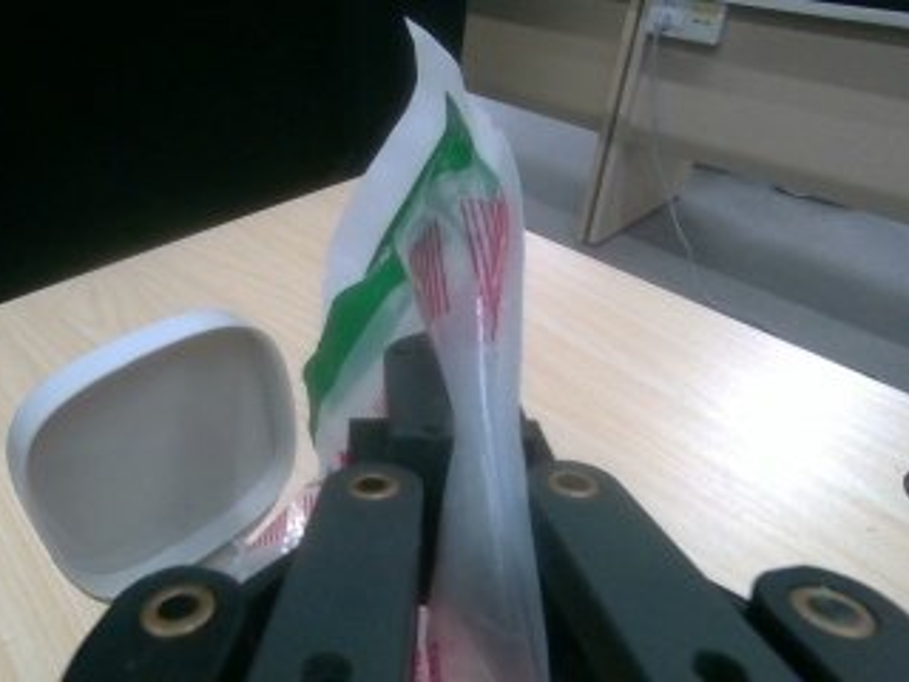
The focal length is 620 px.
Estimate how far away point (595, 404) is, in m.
0.393
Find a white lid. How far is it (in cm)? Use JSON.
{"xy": [149, 447], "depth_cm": 16.0}
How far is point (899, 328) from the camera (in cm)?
158.0
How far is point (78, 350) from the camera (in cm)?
42.7
